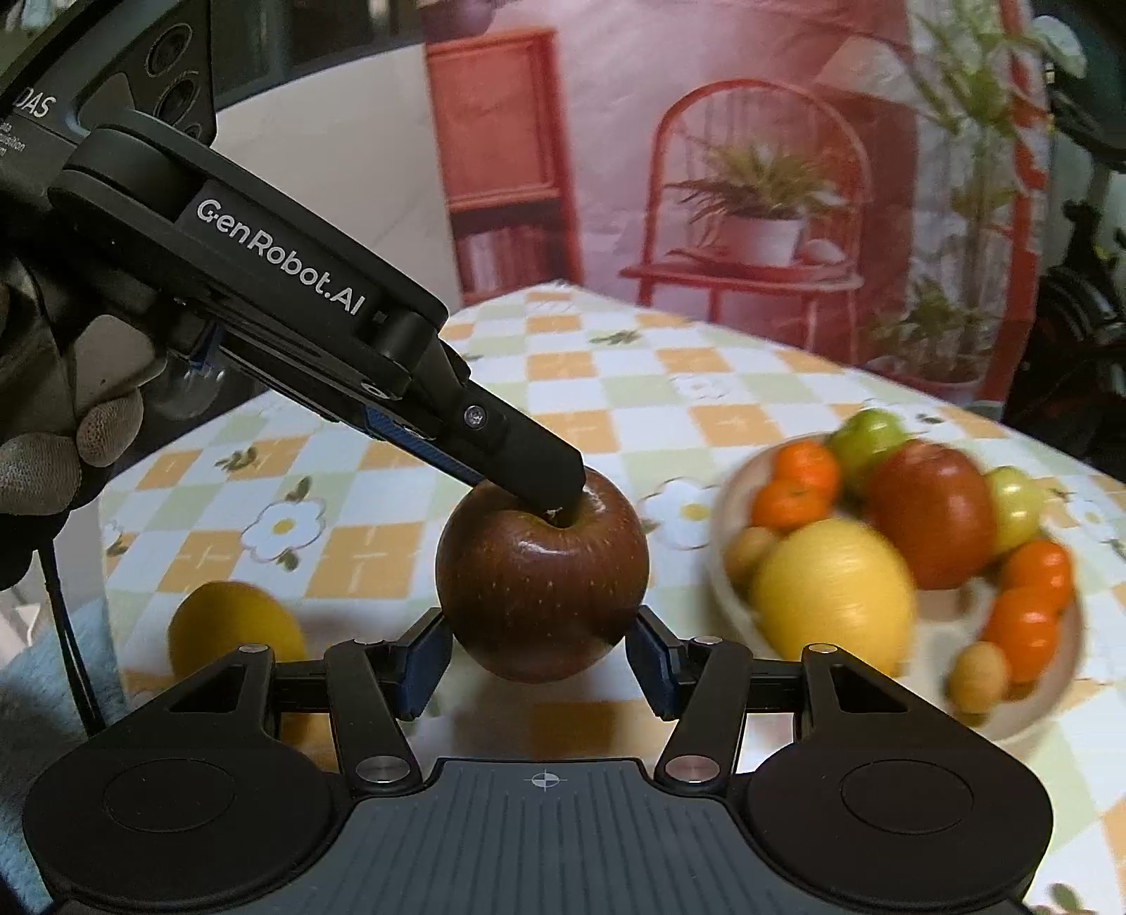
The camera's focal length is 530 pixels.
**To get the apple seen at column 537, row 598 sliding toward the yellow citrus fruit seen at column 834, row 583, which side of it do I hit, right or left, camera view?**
left

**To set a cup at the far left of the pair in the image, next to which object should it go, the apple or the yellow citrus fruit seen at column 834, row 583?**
the apple

